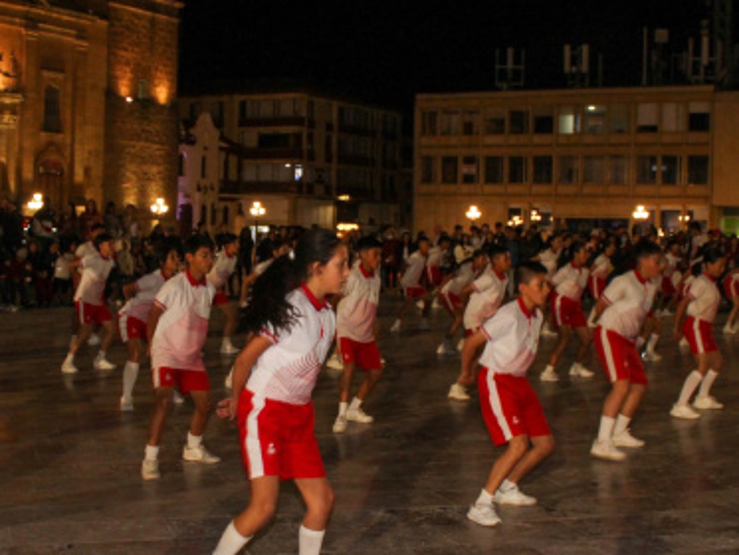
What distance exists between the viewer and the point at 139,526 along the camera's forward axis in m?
7.17

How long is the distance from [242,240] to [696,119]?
117 feet

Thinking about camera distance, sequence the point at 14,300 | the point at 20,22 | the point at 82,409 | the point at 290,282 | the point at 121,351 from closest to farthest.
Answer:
the point at 290,282
the point at 82,409
the point at 121,351
the point at 14,300
the point at 20,22

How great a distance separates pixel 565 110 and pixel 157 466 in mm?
54577

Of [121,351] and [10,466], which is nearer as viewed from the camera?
[10,466]

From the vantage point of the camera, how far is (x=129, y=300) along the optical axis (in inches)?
473

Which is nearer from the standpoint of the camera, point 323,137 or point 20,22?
point 20,22

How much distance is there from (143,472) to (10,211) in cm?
1756

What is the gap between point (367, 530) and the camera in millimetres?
7298

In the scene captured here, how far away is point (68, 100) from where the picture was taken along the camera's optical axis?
4680 centimetres

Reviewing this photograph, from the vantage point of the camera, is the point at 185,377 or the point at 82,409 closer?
the point at 185,377

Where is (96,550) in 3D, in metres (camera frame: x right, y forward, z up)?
(-1.51, 6.60, -1.51)

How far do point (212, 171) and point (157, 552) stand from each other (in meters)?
56.8

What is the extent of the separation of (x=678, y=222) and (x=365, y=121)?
21.7 metres

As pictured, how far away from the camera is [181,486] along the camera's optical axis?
8.33 metres

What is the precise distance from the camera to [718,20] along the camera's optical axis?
5549cm

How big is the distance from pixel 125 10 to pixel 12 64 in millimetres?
6795

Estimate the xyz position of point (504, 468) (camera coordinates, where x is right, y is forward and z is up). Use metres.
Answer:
(0.82, 7.50, -1.18)

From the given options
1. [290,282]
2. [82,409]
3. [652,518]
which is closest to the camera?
[290,282]

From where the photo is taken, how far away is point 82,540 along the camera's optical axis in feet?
22.3

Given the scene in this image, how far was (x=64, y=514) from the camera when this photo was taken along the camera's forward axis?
7.41 metres

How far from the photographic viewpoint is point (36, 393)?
1255 centimetres

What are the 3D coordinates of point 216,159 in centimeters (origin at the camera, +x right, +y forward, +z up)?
(-803, 6301, 620)
